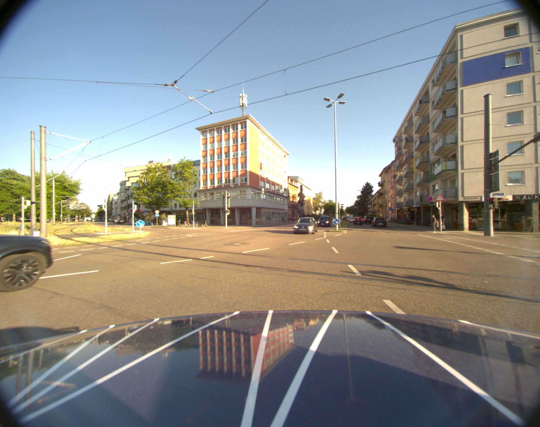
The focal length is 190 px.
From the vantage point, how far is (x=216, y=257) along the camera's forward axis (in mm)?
7787

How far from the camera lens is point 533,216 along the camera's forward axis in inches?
685

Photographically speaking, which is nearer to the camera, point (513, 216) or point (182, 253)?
point (182, 253)

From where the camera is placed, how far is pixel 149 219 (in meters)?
51.0

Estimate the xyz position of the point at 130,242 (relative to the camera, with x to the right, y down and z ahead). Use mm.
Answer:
(-9632, 1823, 13039)

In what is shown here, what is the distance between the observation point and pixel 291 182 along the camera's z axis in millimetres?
70856

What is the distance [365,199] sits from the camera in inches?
3021

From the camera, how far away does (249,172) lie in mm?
39452

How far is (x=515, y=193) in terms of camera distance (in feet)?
58.2

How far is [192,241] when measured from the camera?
12.5 m

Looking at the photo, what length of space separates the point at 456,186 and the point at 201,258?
25.5 m

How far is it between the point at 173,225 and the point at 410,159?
46114 millimetres

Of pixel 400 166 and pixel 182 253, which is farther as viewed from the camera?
pixel 400 166

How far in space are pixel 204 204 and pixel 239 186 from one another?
9842 millimetres

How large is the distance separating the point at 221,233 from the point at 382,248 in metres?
13.9

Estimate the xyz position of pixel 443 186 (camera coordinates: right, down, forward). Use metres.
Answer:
(20.77, -3.53, 22.92)

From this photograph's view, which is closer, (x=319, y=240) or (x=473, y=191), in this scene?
(x=319, y=240)

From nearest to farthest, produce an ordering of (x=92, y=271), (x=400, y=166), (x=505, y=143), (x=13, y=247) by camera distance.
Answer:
(x=13, y=247) → (x=92, y=271) → (x=505, y=143) → (x=400, y=166)

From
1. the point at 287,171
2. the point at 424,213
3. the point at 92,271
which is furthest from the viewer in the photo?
the point at 287,171

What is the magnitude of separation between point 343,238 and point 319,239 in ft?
6.19

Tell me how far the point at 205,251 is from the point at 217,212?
48.3 m

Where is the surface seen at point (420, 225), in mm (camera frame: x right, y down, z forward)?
(22625, 1534, 28730)

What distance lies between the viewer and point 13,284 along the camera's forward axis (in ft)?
12.7
